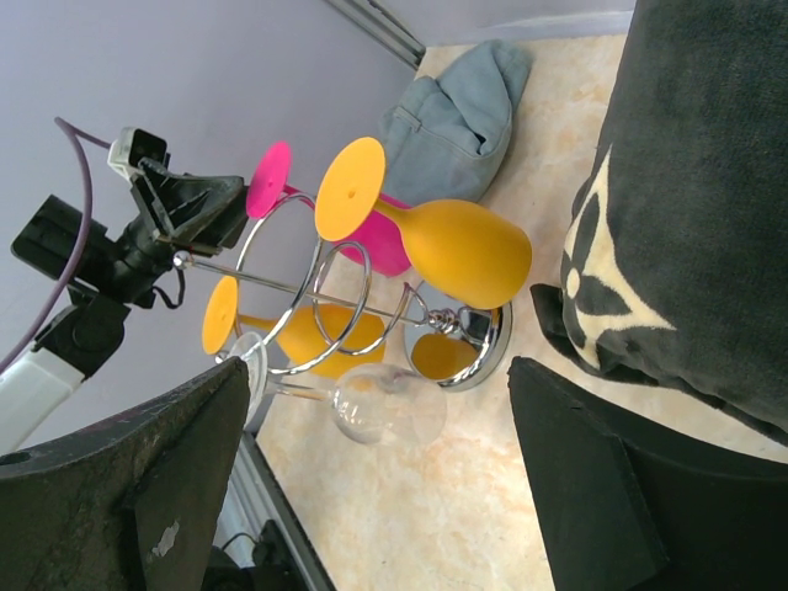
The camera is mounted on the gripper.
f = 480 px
**Question:** How far left or right of the fingertips is the yellow goblet at pixel (466, 251) (centimeters)? Digits only. Count right as positive.
**Answer:** 5.9

**Question:** Please estimate how far the yellow goblet at pixel (466, 251) lies ahead of the gripper tips along its pointing axis. (in centimeters) Digits only.
**Answer:** 18.4

